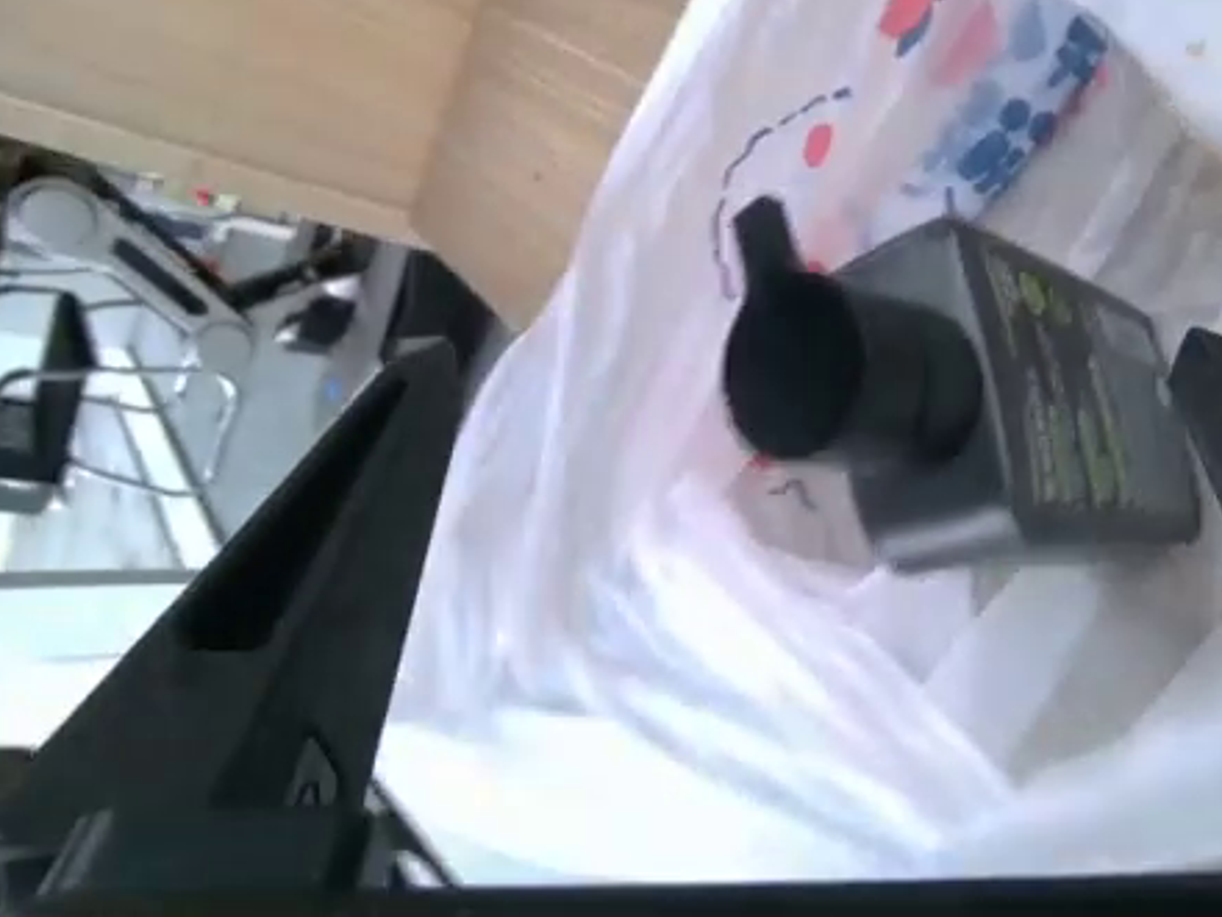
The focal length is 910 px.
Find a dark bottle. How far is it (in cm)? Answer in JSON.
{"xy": [942, 370], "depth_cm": 15.5}
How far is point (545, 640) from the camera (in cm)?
23.7
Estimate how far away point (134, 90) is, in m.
0.44
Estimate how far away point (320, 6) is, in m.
0.46
